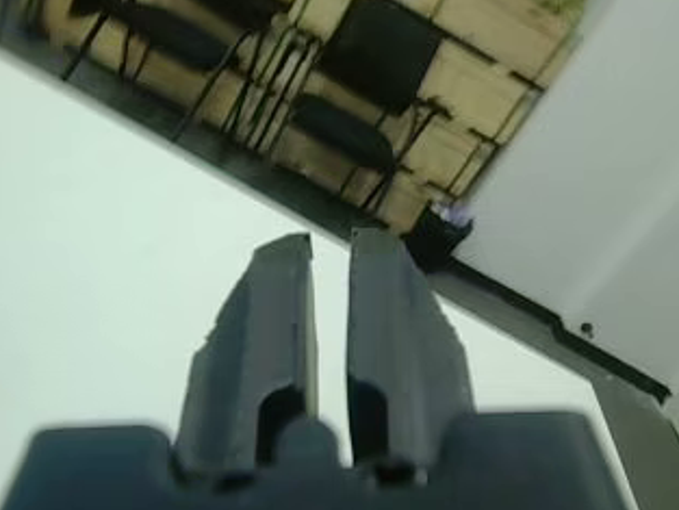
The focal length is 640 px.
Query: At what distance from the camera does the point at [365, 146] appear?
Result: 7.4 ft.
Query: Guess how far the point at [335, 1] is from the lens.
Result: 8.6 ft.
Query: Tell me how far into the scene the point at [395, 66] sits, measured from the camera.
Result: 7.9 ft.
Query: If you measured from the camera, would the point at [508, 241] or the point at [55, 352] be closer?
Result: The point at [55, 352].
Query: Is the gap between the camera and the point at [656, 265] smaller than 4 ft? Reply YES or NO.
Result: NO.
Query: If I'm looking through this camera, how far away is the point at [591, 118]?
Result: 7.9 ft.
Query: Find the real distance, not the image one, between the point at [395, 66] and the point at [508, 241].
Result: 2.8 ft.
